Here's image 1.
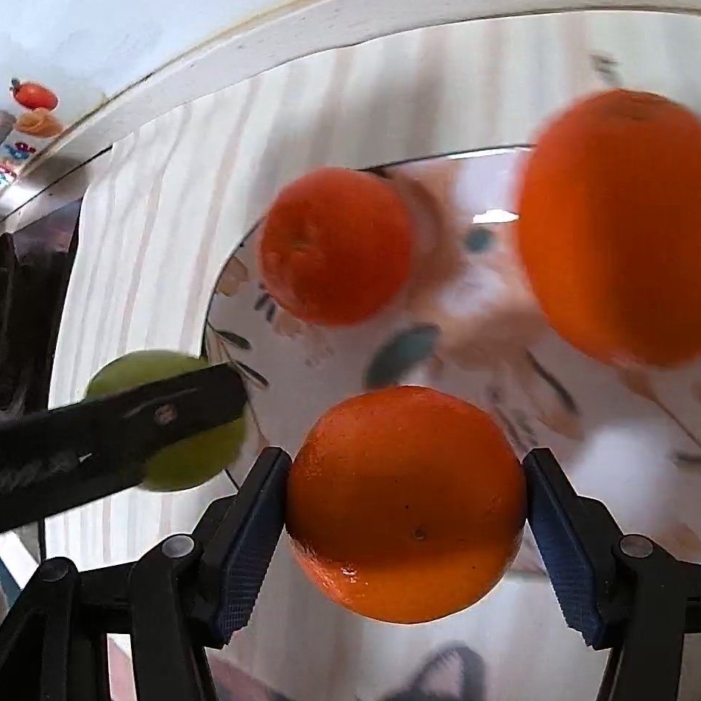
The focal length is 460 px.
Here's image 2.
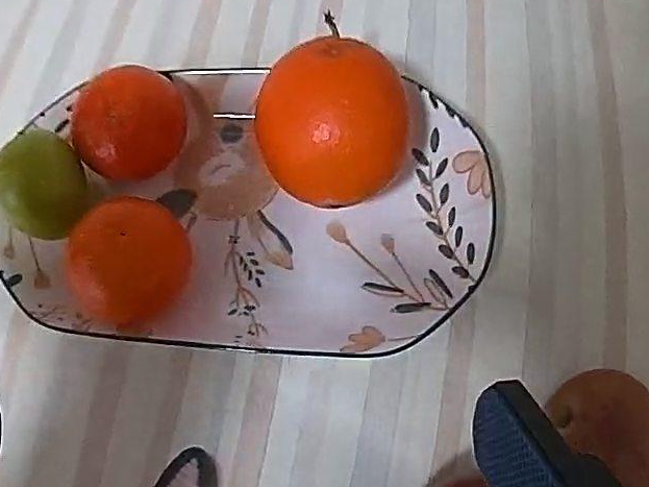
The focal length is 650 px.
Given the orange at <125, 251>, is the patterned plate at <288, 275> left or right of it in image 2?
right
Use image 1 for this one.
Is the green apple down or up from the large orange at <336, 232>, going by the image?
down
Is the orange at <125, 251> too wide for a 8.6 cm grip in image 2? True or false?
False.
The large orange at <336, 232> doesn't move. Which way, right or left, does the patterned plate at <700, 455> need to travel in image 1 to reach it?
left
